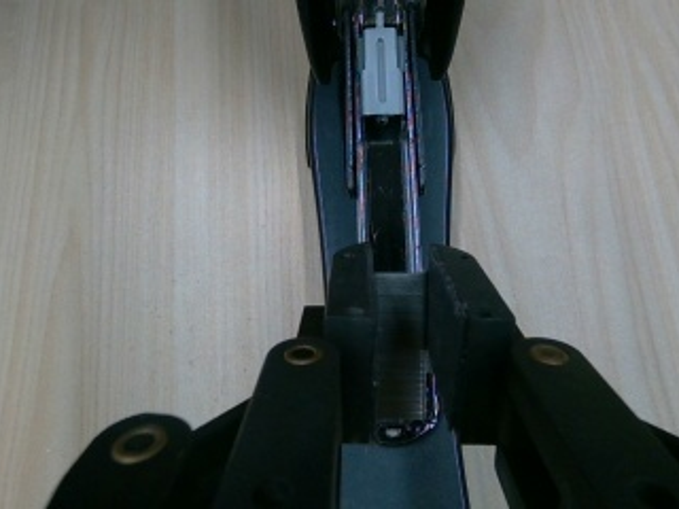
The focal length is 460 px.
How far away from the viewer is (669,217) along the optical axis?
0.160 meters

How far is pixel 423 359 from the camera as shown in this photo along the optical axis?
0.106m

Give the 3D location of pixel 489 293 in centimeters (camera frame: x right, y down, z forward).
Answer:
(2.7, 0.7, 8.2)

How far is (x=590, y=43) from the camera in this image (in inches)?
6.95

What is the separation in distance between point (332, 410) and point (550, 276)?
0.406 ft

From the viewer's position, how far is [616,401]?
60 mm

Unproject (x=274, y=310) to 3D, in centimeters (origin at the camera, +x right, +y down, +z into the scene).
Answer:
(-2.3, 2.0, 16.3)

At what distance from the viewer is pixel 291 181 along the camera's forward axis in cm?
17.3

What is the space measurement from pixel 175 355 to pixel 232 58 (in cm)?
11.7

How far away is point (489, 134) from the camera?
17.1cm

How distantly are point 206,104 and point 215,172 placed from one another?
2.9 centimetres

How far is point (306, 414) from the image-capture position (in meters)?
0.061

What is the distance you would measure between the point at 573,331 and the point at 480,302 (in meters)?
0.095

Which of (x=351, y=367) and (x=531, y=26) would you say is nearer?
(x=351, y=367)

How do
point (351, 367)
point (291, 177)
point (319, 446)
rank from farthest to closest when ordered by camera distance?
1. point (291, 177)
2. point (351, 367)
3. point (319, 446)

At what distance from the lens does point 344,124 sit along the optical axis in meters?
0.152

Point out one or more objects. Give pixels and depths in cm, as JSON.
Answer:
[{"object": "grey pusher", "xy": [385, 73], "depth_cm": 13.7}, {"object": "open magazine channel", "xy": [385, 181], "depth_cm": 12.7}]

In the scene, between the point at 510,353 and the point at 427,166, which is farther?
the point at 427,166
